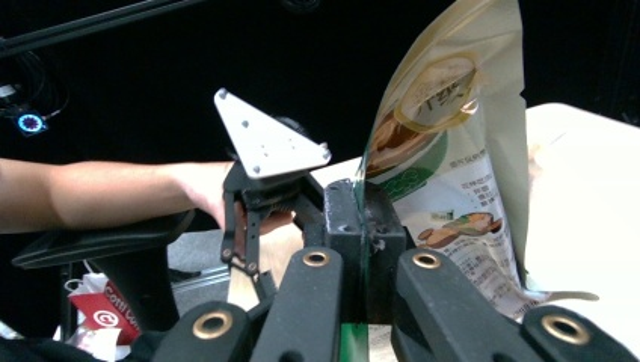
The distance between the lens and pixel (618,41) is 107 cm.
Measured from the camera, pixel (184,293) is 131 cm away.
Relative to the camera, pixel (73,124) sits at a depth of 106 cm.
